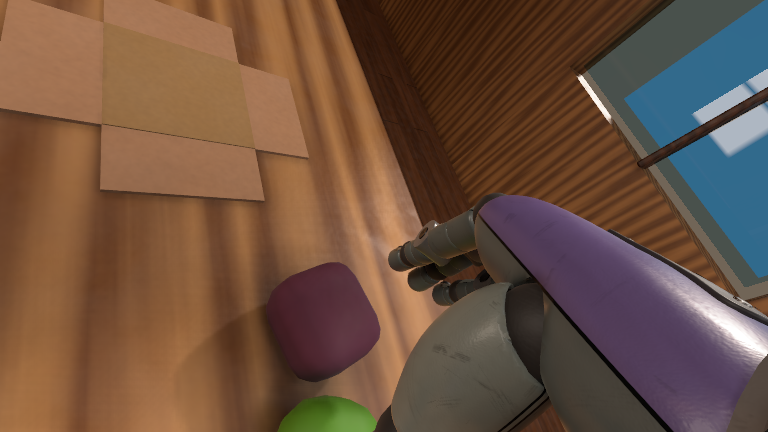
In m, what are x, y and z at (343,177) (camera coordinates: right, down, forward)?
(-0.039, -0.037, 0.352)

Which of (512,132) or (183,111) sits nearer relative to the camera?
(183,111)

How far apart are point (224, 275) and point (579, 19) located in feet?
7.121

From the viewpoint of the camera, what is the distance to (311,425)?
0.180 meters

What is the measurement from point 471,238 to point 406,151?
2.056 m

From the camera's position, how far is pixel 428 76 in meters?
2.596

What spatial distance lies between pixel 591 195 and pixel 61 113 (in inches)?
76.07

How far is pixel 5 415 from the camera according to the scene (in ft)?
0.502

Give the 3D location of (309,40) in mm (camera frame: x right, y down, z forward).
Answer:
(-90, -211, 440)

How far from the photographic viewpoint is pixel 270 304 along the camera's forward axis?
0.726 feet

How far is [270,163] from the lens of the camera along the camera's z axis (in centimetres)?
30.7

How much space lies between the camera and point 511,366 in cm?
7.4

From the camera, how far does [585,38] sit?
1.797 meters

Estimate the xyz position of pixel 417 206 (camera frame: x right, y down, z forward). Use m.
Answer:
(0.178, -0.051, 1.944)

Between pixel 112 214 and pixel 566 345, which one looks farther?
pixel 112 214

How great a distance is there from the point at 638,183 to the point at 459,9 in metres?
1.584

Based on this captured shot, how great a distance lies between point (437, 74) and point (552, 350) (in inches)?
105.64

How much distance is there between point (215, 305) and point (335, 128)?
22.2 centimetres

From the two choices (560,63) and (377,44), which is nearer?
(560,63)

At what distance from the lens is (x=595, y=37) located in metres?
1.762

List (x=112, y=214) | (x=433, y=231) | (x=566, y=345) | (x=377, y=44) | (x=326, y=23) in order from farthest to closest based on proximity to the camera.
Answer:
1. (x=377, y=44)
2. (x=326, y=23)
3. (x=112, y=214)
4. (x=433, y=231)
5. (x=566, y=345)

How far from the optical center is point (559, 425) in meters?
1.731

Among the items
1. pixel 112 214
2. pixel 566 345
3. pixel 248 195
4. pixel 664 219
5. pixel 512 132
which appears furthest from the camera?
pixel 512 132
